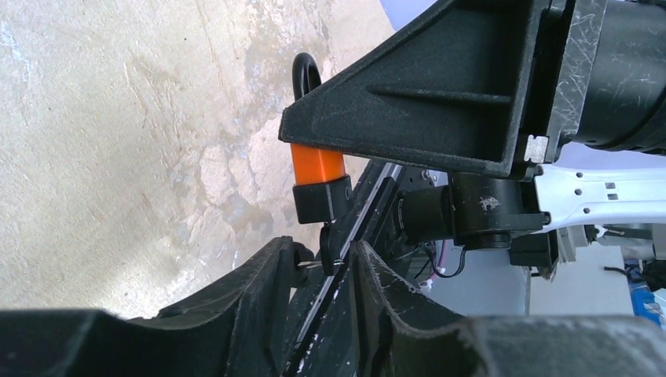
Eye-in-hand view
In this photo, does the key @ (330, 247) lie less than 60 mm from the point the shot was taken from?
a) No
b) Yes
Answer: a
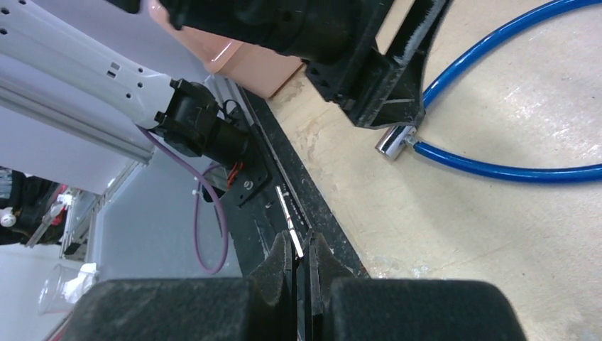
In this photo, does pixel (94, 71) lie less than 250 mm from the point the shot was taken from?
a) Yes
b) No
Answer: b
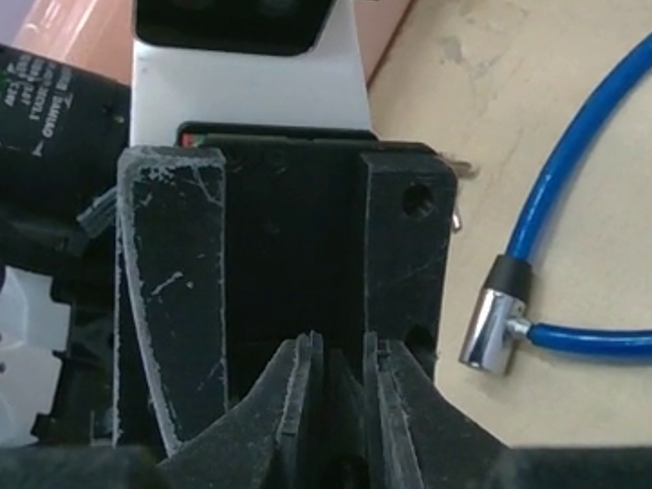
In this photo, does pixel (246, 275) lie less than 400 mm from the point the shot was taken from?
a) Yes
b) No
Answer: a
